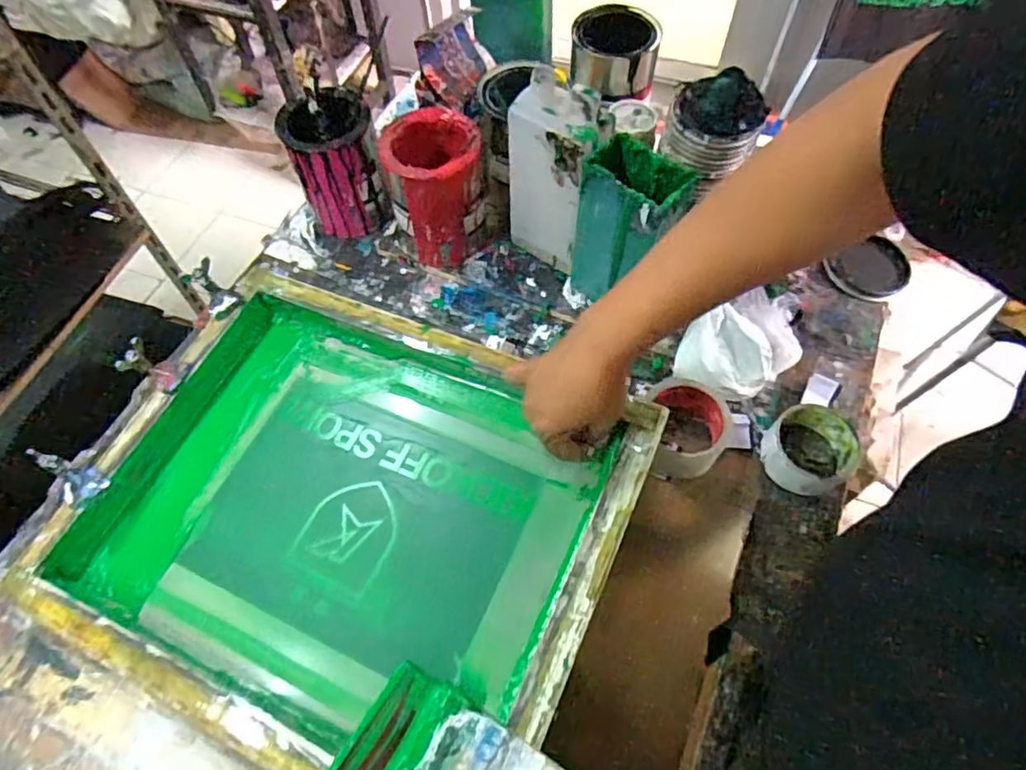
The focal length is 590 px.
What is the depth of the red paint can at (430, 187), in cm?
68.6
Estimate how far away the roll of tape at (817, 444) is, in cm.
60.4
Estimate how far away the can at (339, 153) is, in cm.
72.6
